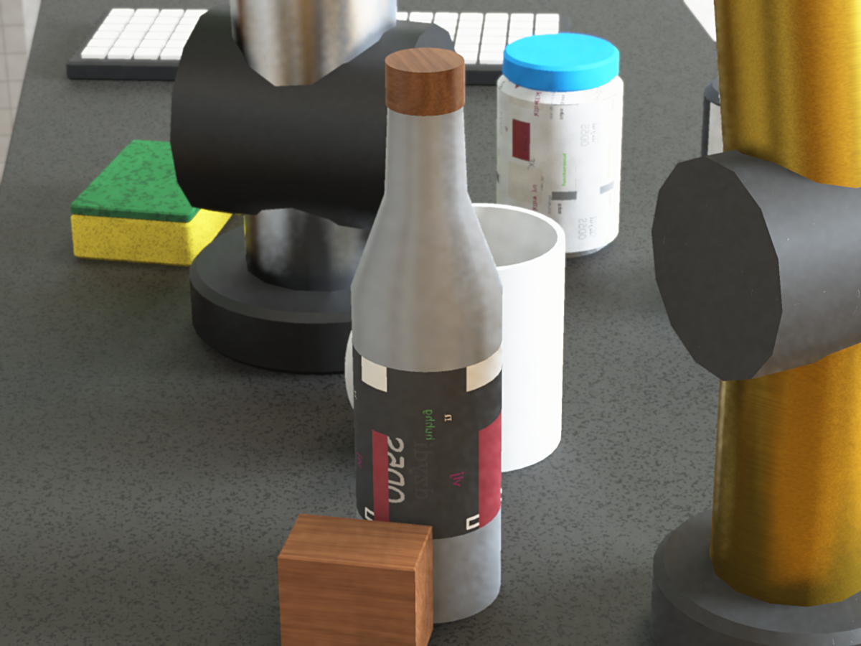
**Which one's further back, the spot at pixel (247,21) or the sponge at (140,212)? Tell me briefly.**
The sponge at (140,212) is further away.

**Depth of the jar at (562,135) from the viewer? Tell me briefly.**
I'd say 115.8 centimetres.

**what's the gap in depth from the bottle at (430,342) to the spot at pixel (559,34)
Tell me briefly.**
Depth difference is 39.9 centimetres.

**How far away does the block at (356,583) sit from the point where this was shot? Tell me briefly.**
Close to 80.8 centimetres.

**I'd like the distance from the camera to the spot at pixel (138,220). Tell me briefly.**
It's roughly 118.2 centimetres from the lens.

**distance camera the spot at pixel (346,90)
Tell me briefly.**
101.6 centimetres.

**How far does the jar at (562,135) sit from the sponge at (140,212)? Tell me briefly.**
roughly 24.1 centimetres

